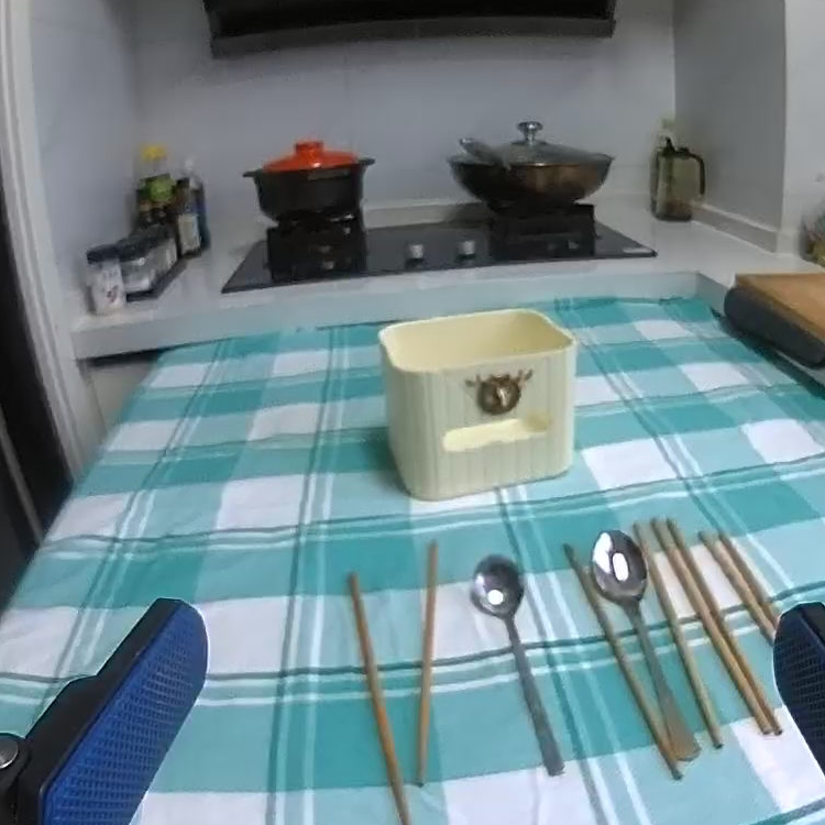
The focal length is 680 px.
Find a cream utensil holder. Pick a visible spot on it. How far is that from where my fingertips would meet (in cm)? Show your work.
Where the fingertips would meet: pixel (484, 590), depth ≈ 13.1 cm
Cream utensil holder: pixel (476, 387), depth ≈ 55.2 cm
Ahead = object depth − fingertip depth = 55.2 − 13.1 = 42.1 cm
Right of the fingertips ≈ -0.7 cm
Down from the fingertips ≈ -5.5 cm
Distance = √(ahead² + right² + down²) = √(42.1² + (-0.7)² + (-5.5)²) = 42.5 cm
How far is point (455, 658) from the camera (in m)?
0.418
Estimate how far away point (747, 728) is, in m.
0.346
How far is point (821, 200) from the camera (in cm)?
106.6
